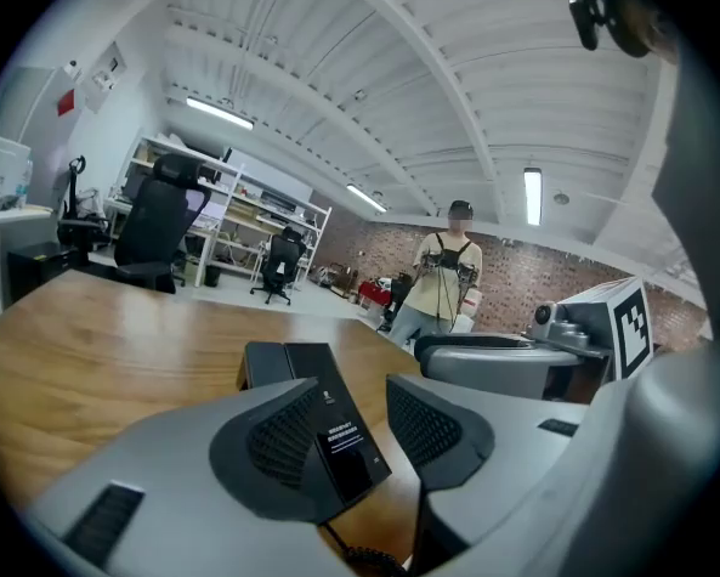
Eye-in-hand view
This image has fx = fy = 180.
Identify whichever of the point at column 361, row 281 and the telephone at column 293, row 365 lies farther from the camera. The point at column 361, row 281
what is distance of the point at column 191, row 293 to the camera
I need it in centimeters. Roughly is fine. Around 170 centimeters
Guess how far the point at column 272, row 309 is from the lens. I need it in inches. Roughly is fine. Around 94 inches
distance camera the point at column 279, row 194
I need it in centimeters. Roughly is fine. Around 333 centimeters
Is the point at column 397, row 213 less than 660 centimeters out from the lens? Yes
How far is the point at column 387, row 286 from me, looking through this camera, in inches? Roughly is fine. Around 144 inches
